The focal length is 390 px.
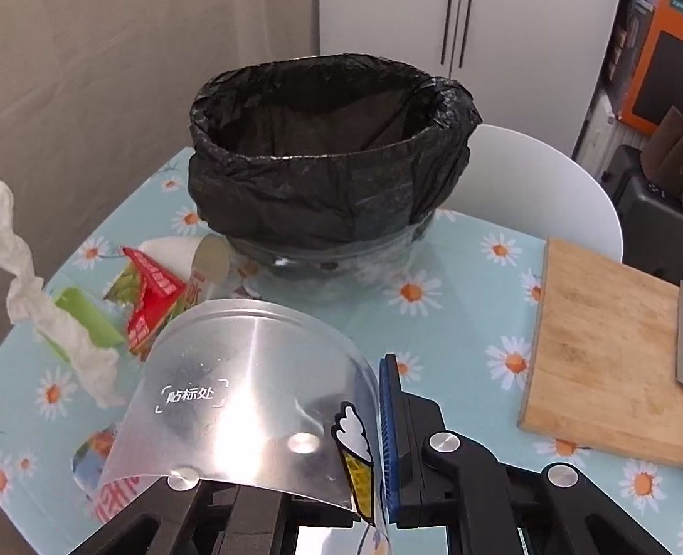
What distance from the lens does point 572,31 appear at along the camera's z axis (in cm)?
85.5

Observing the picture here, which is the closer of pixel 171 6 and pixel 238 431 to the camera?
pixel 238 431

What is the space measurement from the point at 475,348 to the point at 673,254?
82.1cm

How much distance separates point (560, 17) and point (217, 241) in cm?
118.8

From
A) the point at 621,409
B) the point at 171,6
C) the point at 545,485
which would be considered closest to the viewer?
the point at 545,485

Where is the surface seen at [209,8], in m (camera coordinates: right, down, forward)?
(-0.331, -0.649, 0.733)

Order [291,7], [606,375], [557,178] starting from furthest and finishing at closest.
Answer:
1. [291,7]
2. [557,178]
3. [606,375]

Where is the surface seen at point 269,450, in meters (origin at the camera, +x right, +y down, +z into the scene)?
(-0.014, 0.032, 0.067)

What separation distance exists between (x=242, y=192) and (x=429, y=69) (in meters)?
1.20

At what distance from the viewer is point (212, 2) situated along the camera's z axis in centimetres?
72.8

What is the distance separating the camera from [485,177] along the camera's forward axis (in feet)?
1.74

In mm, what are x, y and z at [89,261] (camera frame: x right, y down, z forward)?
(-347, -20, 449)

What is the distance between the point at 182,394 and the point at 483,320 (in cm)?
35.7

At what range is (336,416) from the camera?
0.265 feet

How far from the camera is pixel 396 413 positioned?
0.299ft

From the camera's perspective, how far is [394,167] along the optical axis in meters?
0.26

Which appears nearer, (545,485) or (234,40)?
(545,485)

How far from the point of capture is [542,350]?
0.34m

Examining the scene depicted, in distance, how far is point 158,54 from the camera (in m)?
0.67

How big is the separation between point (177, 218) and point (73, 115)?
14.21 inches

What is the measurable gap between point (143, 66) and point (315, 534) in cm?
86.4

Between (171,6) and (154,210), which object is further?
(171,6)

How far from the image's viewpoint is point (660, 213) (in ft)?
2.23
